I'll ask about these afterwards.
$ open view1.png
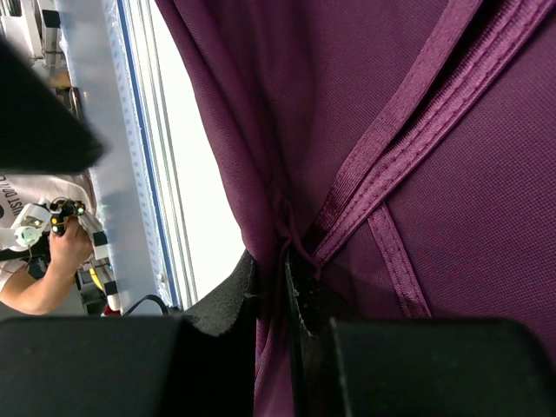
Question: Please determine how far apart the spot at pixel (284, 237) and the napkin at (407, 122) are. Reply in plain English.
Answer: distance from the spot at pixel (284, 237) to the napkin at (407, 122) is roughly 0.061 meters

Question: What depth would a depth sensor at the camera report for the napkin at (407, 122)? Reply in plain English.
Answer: The range from the camera to the napkin at (407, 122) is 0.093 meters.

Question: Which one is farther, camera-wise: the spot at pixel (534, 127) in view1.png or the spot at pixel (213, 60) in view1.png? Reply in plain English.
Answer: Between the spot at pixel (534, 127) in view1.png and the spot at pixel (213, 60) in view1.png, the more distant from the lens is the spot at pixel (213, 60) in view1.png.

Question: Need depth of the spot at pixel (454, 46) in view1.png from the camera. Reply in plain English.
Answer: From the lens, the spot at pixel (454, 46) in view1.png is about 0.078 meters away.

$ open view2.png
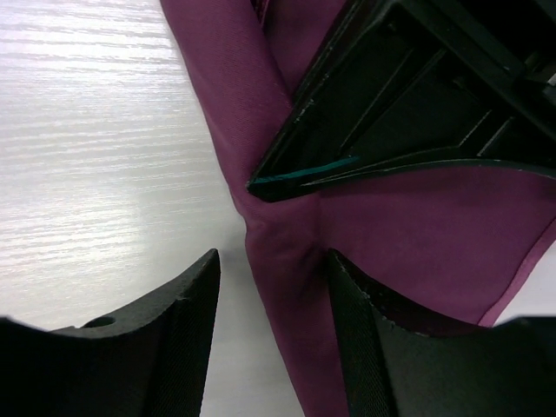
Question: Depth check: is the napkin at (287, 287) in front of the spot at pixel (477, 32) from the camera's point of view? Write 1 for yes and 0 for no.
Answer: 0

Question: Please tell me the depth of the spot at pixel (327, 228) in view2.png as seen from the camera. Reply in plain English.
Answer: The z-distance from the camera to the spot at pixel (327, 228) in view2.png is 0.164 meters.

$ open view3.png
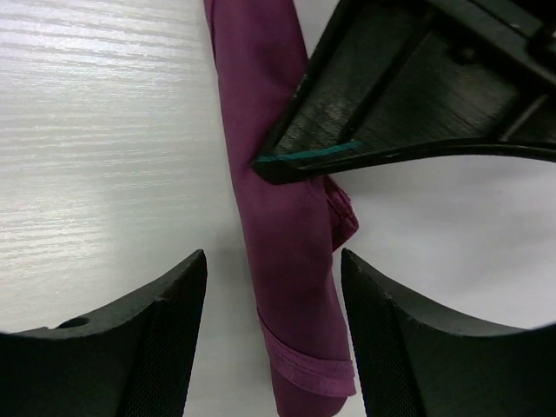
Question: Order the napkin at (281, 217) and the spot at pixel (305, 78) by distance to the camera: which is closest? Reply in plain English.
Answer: Comparing the napkin at (281, 217) and the spot at pixel (305, 78), the smaller distance from the camera belongs to the spot at pixel (305, 78).

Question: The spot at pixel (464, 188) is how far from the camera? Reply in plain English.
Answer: The camera's distance to the spot at pixel (464, 188) comes out to 0.202 meters.

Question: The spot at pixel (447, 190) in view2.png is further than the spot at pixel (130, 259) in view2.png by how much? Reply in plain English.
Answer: Relative to the camera, the spot at pixel (447, 190) in view2.png is deeper than the spot at pixel (130, 259) in view2.png by 0.030 meters.

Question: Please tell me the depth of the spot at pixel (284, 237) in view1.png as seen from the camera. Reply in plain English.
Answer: Measured from the camera, the spot at pixel (284, 237) in view1.png is 0.130 meters away.

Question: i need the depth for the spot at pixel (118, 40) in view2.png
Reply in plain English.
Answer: The depth of the spot at pixel (118, 40) in view2.png is 0.134 meters.

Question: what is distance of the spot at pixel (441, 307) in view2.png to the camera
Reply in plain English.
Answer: The spot at pixel (441, 307) in view2.png has a depth from the camera of 0.190 meters.

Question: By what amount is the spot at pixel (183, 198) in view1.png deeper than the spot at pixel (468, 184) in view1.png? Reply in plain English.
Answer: Seen from the camera, the spot at pixel (183, 198) in view1.png lies further off than the spot at pixel (468, 184) in view1.png by about 0.182 meters.

